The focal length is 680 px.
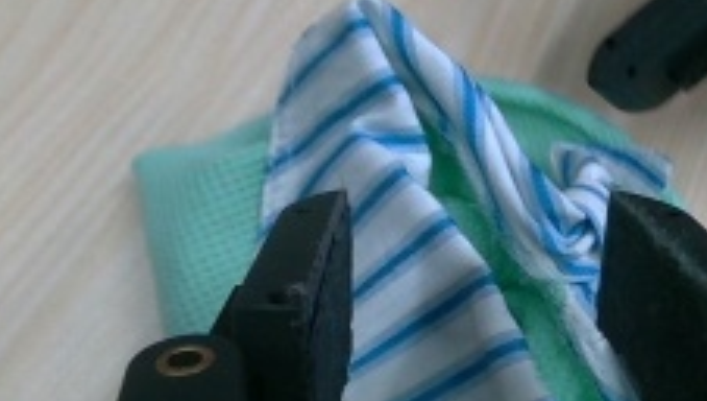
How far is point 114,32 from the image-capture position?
0.757 ft

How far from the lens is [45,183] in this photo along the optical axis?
206 millimetres

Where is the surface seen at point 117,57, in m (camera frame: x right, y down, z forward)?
(-0.075, -0.046, 0.226)

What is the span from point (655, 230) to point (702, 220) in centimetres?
13.6

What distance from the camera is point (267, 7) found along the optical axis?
0.236 m

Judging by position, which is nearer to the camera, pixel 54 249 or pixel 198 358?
pixel 198 358

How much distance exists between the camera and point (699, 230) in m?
0.085

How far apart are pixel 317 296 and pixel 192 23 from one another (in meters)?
0.175

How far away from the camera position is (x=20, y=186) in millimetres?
206

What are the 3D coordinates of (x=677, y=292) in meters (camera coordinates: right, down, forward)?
(0.038, 0.011, 0.075)

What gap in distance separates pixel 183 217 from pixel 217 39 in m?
0.068

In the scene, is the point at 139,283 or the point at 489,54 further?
the point at 489,54

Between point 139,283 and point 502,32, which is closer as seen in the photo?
point 139,283

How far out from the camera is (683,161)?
0.693 ft

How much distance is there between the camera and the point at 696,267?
7.4 centimetres

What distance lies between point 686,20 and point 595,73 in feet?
0.090

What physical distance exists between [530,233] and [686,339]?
97 millimetres

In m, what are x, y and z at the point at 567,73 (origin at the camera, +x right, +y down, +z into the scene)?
(0.073, -0.043, 0.226)

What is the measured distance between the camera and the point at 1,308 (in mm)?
190

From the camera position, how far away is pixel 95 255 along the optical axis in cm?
19.7

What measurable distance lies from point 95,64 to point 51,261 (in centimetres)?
6.7

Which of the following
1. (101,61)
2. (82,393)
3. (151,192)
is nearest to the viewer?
(82,393)

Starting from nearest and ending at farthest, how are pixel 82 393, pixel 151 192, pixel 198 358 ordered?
pixel 198 358, pixel 82 393, pixel 151 192
